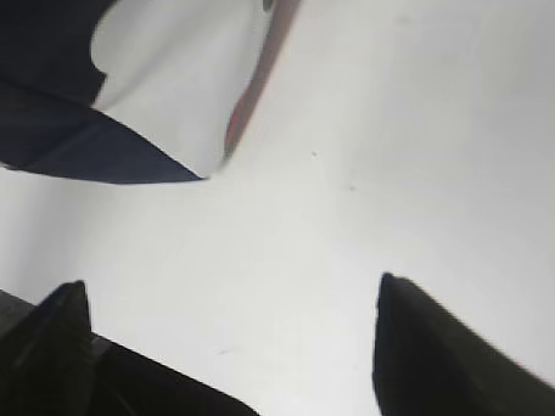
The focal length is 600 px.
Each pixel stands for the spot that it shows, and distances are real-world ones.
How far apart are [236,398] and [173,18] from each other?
0.722 ft

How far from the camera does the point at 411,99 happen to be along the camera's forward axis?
34.4cm

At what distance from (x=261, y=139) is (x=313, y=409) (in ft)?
0.526

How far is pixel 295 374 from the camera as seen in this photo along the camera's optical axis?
35.0 cm

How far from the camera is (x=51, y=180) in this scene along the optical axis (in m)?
0.388

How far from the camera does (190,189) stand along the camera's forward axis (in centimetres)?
37.0

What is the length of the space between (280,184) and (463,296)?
0.119 metres

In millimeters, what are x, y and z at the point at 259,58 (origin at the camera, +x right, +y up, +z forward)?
(-11, 91, 364)

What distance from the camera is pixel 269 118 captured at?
36.1 cm

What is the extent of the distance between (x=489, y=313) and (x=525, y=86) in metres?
0.123

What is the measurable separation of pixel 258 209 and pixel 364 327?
0.091 metres

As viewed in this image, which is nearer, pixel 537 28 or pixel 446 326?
pixel 446 326

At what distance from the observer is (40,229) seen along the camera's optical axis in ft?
1.275

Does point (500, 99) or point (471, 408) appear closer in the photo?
point (471, 408)

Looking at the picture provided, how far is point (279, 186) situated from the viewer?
1.175ft

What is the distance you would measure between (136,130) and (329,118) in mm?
120

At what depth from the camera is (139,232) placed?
37.5 centimetres

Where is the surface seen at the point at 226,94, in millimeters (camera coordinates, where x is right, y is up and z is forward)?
(-28, 63, 325)

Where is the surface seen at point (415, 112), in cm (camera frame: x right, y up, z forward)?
(7.8, 5.4, 34.3)

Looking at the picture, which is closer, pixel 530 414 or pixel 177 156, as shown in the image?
pixel 530 414

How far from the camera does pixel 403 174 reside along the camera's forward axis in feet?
1.125
